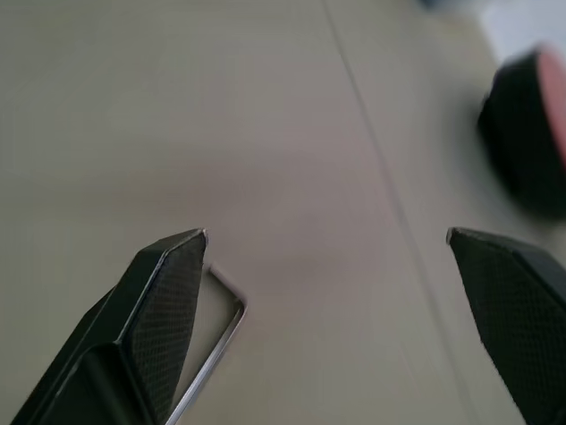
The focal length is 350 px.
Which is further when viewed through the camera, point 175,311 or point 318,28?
point 318,28

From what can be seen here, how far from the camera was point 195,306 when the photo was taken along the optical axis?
9.1 centimetres

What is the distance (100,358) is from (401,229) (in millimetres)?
231

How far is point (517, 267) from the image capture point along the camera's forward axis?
0.071m

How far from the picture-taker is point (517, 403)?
70mm

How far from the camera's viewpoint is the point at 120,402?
6.1 cm

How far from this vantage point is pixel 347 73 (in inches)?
11.79

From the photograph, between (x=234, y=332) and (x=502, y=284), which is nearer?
(x=502, y=284)

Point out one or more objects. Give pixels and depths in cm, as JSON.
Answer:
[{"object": "loose hex key", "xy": [213, 351], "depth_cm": 14.4}]

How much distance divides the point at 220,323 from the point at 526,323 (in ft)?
0.373

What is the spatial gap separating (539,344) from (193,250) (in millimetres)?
76

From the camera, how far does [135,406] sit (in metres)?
0.063

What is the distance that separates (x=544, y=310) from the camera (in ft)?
0.208

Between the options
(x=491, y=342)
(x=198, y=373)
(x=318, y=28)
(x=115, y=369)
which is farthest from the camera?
(x=318, y=28)

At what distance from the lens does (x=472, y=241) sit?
0.088m

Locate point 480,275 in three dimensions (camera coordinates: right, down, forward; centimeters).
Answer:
(4.7, 1.5, 8.5)

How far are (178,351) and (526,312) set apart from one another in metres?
0.071

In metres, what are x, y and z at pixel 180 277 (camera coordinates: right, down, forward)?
(-0.023, 0.015, 0.079)
